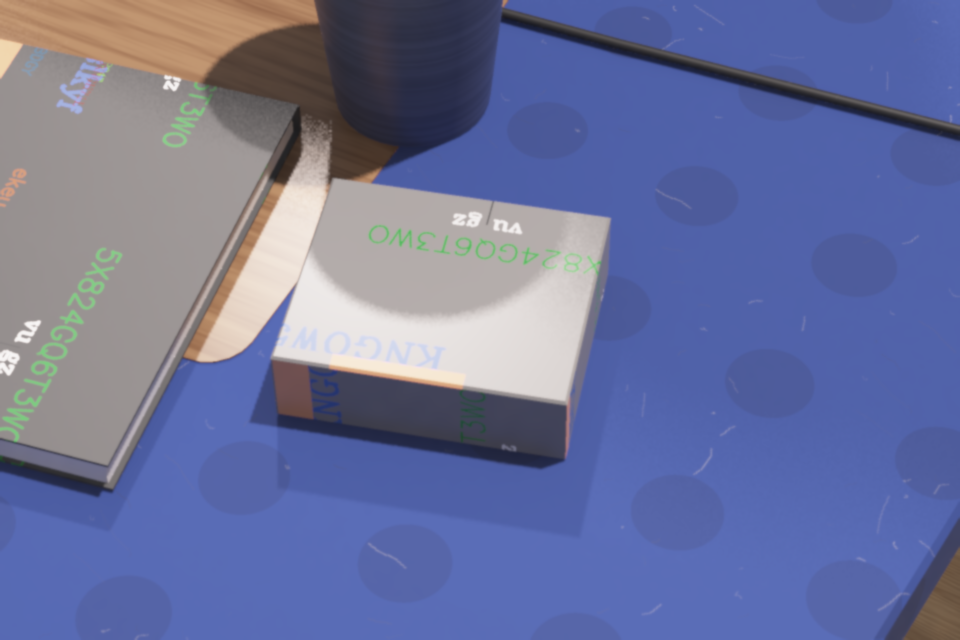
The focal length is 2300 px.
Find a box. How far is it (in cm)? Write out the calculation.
Location: (443, 317)
Endpoints: (294, 291), (592, 339)
Span in pixels = sqrt((592 - 294)^2 + (339 - 291)^2) = 302 px
Real span: about 8.7 cm
Depth = focal length * real span / span in pixels = 2300 * 8.7 / 302 = 66.3 cm
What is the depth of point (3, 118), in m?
0.73
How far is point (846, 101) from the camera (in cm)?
74.2
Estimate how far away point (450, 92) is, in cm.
71.8
